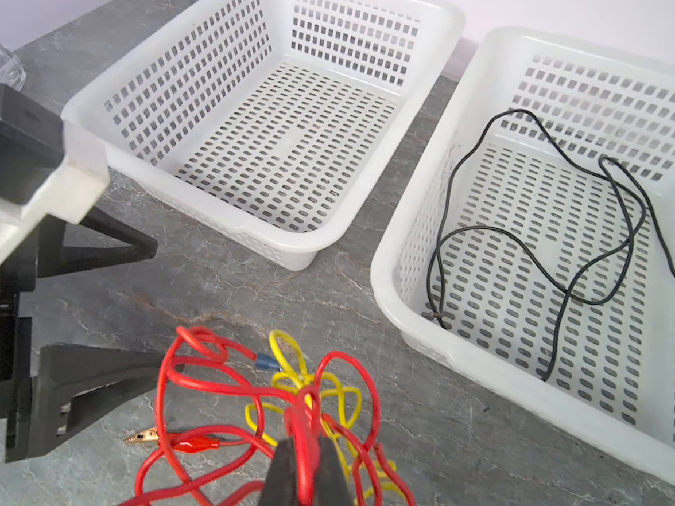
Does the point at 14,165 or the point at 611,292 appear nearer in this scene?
the point at 14,165

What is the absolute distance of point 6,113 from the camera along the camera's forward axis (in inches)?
5.00

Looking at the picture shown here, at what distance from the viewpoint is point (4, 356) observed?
18.0 centimetres

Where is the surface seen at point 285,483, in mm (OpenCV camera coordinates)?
(-11, 42, 76)

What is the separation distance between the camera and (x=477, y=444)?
0.30m

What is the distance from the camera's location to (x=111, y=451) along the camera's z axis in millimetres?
273

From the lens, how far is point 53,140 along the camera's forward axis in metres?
0.14

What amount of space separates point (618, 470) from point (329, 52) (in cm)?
48.5

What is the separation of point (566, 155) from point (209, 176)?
0.39m

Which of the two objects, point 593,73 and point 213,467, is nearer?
point 213,467

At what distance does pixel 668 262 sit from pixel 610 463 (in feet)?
0.60

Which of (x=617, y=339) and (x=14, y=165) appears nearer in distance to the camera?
(x=14, y=165)

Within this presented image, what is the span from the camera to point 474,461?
295mm

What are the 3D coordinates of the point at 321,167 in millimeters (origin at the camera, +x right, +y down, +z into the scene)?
(-20, -88, 420)

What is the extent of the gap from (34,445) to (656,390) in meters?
0.42

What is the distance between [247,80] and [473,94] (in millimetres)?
277

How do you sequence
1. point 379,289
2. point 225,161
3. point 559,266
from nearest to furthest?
point 379,289, point 559,266, point 225,161

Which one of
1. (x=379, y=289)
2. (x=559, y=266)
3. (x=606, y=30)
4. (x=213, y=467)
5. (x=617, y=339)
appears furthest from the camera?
(x=606, y=30)

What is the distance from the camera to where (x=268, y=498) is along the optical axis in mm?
72

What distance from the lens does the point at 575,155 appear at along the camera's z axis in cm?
44.5

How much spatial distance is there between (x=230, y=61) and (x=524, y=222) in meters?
0.37

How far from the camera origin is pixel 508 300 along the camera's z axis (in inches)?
14.01

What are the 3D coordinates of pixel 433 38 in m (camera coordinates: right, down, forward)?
(0.104, -0.225, 0.438)
